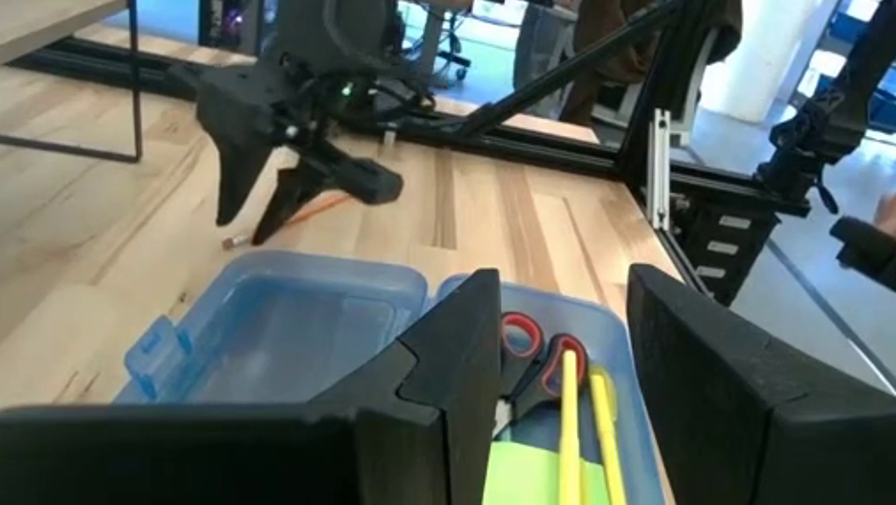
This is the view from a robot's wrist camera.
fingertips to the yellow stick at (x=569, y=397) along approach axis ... 0.202 m
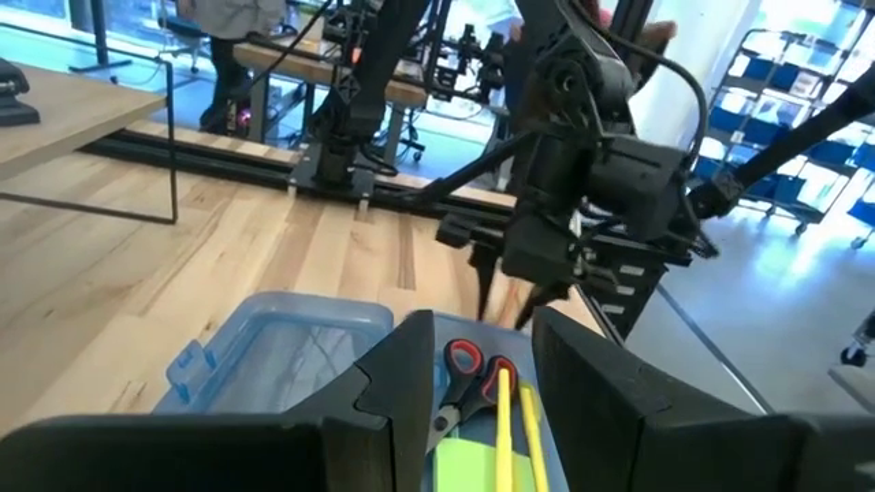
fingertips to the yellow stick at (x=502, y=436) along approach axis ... 0.174 m
